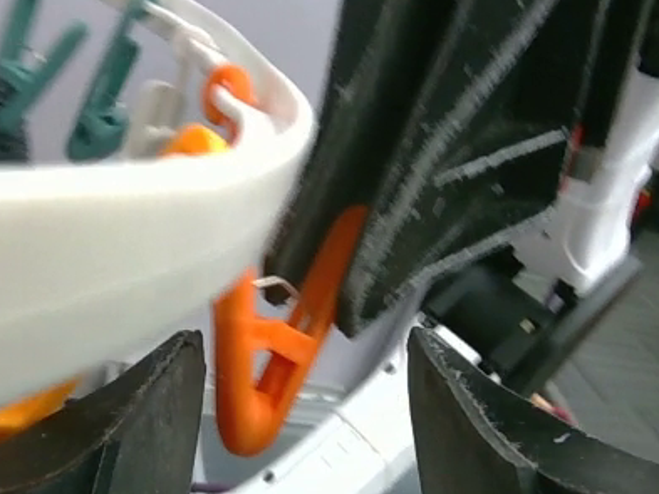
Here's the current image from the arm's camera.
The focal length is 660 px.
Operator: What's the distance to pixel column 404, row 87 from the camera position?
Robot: about 15.0 cm
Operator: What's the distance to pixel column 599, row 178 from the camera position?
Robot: about 36.5 cm
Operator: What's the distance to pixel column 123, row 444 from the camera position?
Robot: about 8.5 cm
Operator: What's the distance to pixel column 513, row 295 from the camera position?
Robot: about 44.1 cm
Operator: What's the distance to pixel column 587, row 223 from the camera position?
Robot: about 39.0 cm
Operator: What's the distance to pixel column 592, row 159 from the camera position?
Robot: about 18.1 cm
